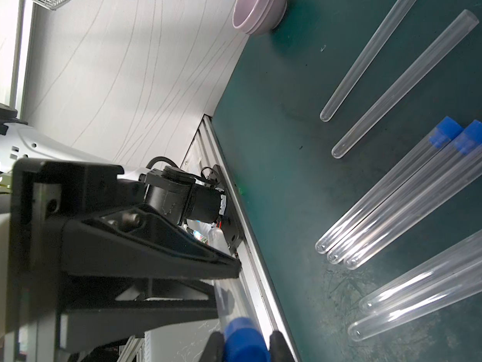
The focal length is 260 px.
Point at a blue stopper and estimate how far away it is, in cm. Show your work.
Pixel: (246, 351)
Endpoints: (224, 358), (266, 348)
Span in pixels = sqrt((266 - 224)**2 + (358 - 348)**2) = 43 px
True span ~ 1.4 cm
Depth = focal length * true span / span in pixels = 260 * 1.4 / 43 = 8.5 cm
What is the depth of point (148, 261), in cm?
11.5
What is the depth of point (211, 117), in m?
0.69
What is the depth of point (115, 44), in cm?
54.3
